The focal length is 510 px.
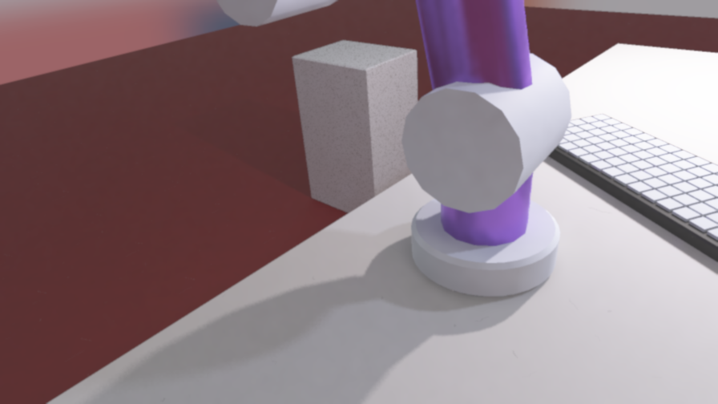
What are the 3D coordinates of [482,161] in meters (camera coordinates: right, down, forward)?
(0.089, -0.029, 0.371)

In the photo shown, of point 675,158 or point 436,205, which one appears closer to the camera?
point 436,205

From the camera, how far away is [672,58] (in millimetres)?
946

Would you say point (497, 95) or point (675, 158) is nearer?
point (497, 95)

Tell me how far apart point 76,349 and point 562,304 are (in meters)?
1.309

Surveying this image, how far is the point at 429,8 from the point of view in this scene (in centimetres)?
36.3

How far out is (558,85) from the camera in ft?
1.343

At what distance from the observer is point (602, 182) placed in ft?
1.823

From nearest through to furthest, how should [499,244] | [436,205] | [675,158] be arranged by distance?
[499,244], [436,205], [675,158]

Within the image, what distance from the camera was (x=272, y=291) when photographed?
454 mm

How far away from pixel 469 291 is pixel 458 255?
0.032 metres

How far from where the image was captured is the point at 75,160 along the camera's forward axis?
7.894ft

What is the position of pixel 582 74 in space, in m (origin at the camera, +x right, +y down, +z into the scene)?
(0.394, -0.224, 0.906)

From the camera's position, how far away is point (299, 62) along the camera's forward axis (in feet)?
5.396

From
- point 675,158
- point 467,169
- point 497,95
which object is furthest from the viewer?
point 675,158

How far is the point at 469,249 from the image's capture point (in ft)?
1.400

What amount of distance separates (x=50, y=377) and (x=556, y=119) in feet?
4.377

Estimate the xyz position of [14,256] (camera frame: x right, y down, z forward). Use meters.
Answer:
(-1.160, 0.185, 1.729)

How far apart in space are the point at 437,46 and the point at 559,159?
0.314m

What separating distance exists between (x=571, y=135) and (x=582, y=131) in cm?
2.0

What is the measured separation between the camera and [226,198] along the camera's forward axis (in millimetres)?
1974

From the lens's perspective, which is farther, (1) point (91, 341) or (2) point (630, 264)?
(1) point (91, 341)

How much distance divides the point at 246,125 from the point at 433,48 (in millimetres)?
2366
